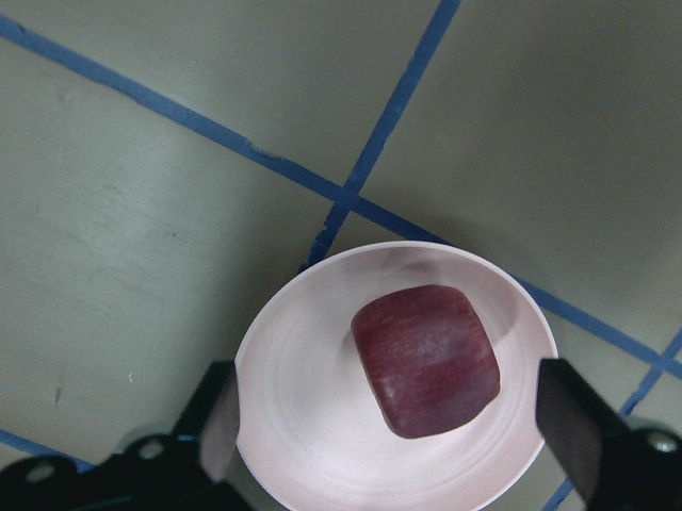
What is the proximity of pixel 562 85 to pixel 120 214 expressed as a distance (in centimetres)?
25.8

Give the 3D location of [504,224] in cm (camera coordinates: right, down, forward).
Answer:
(9.2, -1.8, 29.8)

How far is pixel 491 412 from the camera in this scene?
0.329 meters

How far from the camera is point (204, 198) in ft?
0.927

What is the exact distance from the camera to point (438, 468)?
33.7cm

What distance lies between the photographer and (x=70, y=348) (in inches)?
11.99

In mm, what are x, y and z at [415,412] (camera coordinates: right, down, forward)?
(32, 77, 243)

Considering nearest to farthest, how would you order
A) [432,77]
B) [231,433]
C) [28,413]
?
[231,433]
[432,77]
[28,413]

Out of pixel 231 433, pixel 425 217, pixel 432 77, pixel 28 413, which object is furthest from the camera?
pixel 28 413

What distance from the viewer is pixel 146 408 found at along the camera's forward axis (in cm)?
32.0

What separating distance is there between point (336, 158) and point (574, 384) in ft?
0.619

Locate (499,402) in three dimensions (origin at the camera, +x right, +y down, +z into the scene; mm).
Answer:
(98, 98, 326)

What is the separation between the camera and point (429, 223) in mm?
295

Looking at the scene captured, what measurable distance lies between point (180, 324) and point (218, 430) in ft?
0.631

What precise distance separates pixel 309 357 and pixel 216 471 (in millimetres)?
184

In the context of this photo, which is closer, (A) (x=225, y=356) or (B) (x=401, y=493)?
(A) (x=225, y=356)

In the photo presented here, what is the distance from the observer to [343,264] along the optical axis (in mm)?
275

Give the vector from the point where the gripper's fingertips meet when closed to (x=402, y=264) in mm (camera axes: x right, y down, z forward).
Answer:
(19, -32, 129)

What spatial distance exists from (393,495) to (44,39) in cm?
34.0

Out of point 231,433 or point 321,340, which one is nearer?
point 231,433

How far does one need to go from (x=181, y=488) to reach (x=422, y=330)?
0.552 feet

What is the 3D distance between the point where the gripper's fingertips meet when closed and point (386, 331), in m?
0.086

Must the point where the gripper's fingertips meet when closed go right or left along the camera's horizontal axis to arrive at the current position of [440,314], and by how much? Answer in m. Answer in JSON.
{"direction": "right", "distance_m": 0.033}

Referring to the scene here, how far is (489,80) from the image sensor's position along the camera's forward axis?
273mm

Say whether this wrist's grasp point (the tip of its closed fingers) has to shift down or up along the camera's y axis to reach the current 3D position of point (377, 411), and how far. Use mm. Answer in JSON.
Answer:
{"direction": "down", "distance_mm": 65}

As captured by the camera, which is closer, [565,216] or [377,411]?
[565,216]

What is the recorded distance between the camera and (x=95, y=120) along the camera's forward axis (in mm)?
267
